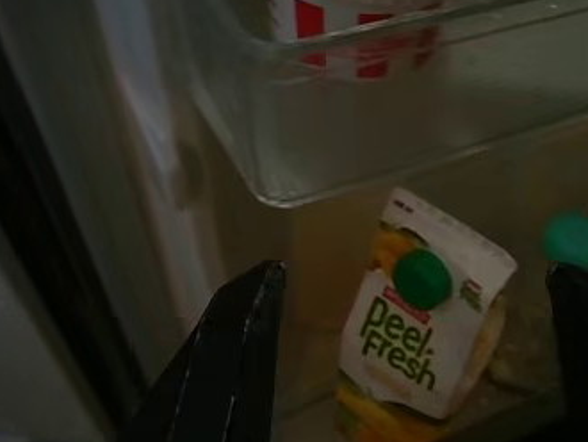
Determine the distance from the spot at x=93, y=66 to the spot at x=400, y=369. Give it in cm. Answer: 19.1
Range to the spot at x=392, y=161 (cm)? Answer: 20.4
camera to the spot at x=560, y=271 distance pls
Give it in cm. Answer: 10.3
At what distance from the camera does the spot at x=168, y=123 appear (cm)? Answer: 24.1
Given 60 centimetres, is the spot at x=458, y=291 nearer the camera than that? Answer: yes
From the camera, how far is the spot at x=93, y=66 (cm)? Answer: 24.6
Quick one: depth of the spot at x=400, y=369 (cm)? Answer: 33.9
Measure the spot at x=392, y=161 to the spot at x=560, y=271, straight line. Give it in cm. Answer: 10.4
